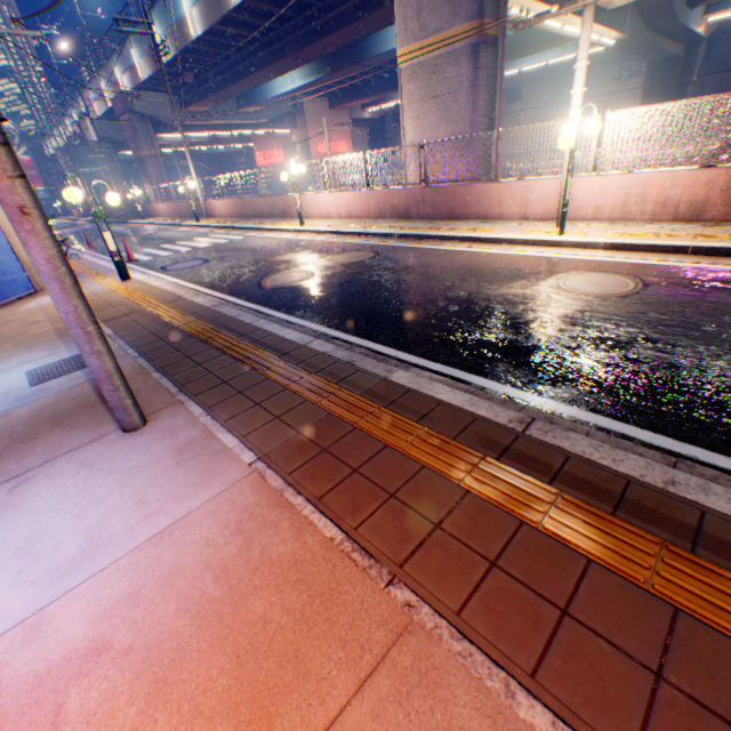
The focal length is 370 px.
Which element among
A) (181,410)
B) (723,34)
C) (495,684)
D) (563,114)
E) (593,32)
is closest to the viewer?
(495,684)

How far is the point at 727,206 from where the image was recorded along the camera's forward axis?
7.28 metres

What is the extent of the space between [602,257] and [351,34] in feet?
64.5

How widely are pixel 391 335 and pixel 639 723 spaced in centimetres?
413

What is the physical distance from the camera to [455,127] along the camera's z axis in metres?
12.0

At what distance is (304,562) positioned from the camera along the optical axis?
6.56ft

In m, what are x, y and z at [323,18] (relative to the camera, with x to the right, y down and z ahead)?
(-2.07, -17.21, 18.14)

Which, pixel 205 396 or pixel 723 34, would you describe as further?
pixel 723 34

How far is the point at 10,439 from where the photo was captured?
3.42 m

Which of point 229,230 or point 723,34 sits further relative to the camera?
point 723,34

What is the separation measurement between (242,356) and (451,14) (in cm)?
1264

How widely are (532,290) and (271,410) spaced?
4.70 metres

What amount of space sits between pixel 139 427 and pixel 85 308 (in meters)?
1.12

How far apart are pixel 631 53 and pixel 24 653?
119 feet

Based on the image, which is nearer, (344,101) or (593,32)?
(593,32)

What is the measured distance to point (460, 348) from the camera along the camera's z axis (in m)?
4.44

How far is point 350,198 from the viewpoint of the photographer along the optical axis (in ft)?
47.2

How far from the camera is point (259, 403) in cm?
347

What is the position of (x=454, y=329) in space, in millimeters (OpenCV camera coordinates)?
(1200, -488, 4953)

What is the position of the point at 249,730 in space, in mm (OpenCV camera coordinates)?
(-449, 1412, 1414)

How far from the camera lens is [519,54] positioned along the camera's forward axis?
27.1 m

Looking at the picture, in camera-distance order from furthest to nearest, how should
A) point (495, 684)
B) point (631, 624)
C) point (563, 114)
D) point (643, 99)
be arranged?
1. point (563, 114)
2. point (643, 99)
3. point (631, 624)
4. point (495, 684)

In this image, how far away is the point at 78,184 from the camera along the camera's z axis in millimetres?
55969
